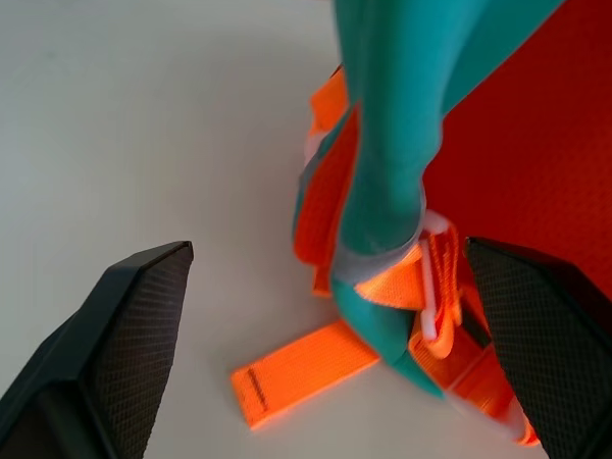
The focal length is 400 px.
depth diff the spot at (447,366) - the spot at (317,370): -2.5 centimeters
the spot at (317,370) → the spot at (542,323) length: 12.0 centimeters
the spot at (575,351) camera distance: 6.5 centimeters
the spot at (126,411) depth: 6.5 centimeters
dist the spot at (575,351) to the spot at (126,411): 7.3 centimeters
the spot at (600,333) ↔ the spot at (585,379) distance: 0.8 centimeters
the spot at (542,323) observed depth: 7.3 centimeters
